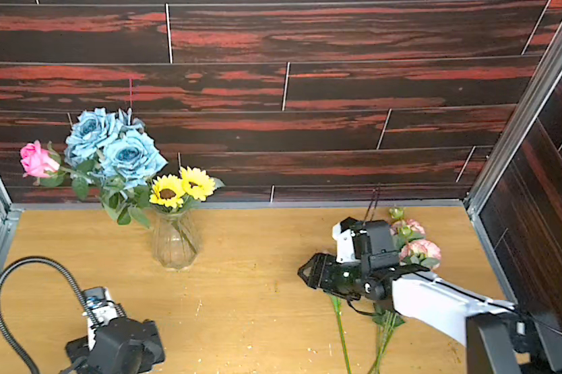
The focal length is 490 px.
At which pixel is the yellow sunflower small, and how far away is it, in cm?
(198, 183), 96.2 cm
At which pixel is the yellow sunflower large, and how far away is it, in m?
(166, 190), 0.964 m
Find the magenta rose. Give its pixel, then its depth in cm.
(37, 161), 74.4 cm
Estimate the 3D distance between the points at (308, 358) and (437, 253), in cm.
34.4
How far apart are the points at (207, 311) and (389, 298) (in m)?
0.418
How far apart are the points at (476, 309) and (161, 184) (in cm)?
59.4
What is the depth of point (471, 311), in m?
0.566
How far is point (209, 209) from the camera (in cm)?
121.8
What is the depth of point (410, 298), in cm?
68.1
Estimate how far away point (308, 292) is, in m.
1.073
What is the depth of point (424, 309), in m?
0.655
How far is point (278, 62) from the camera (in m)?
0.944
